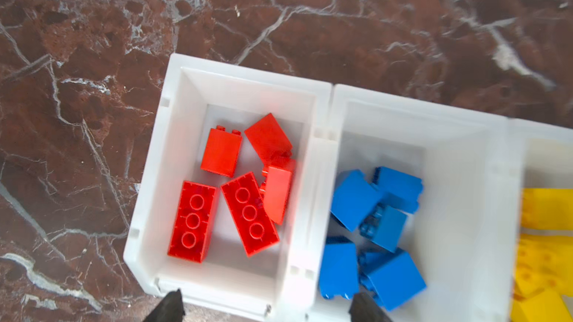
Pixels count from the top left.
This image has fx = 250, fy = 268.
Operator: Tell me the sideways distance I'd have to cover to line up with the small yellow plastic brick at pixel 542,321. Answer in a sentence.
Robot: Relative to the jaws, the side-to-side position of the small yellow plastic brick at pixel 542,321 is 22.3 cm to the right.
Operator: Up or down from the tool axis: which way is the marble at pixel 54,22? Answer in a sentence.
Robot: For pointing at the marble at pixel 54,22, the required vertical shift in gripper coordinates is up.
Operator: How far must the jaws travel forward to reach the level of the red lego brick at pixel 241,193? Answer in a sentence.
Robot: For the fingertips to be even with the red lego brick at pixel 241,193, the arm must advance 13.0 cm.
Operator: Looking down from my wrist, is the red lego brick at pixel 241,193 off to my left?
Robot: Yes
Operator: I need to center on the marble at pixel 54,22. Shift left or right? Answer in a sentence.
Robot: The marble at pixel 54,22 is positioned to the gripper's left.
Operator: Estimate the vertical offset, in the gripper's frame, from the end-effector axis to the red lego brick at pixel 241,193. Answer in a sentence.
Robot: For the arm to point straight at the red lego brick at pixel 241,193, its up/down shift in gripper coordinates is 4.1 cm down.
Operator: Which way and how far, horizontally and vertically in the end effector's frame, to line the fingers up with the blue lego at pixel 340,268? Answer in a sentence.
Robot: The in-plane displacement from the gripper axis to the blue lego at pixel 340,268 amounts to 6.5 cm to the right and 8.1 cm down.
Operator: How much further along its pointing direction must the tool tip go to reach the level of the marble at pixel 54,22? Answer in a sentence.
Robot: The forward distance from the fingertips along the gripper's axis to the marble at pixel 54,22 is 25.2 cm.
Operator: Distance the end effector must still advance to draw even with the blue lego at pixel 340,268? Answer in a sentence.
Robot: The approach depth from the fingertips to the blue lego at pixel 340,268 is about 8.4 cm.
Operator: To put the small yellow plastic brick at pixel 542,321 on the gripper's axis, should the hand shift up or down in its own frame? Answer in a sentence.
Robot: For pointing at the small yellow plastic brick at pixel 542,321, the required vertical shift in the tool frame is down.
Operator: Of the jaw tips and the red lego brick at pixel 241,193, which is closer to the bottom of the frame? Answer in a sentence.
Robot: The jaw tips are closer to the bottom edge than the red lego brick at pixel 241,193.
